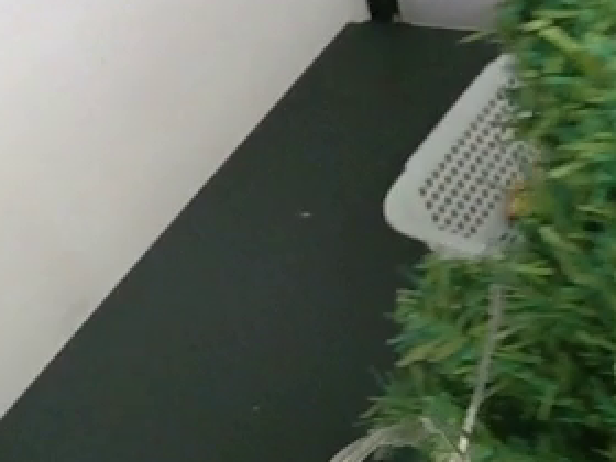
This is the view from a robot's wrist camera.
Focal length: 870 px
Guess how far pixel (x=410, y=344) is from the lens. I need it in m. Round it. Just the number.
0.31
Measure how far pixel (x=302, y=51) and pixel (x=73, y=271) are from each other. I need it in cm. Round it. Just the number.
39
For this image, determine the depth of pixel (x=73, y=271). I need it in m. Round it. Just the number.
0.83
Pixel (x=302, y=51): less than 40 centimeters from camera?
no
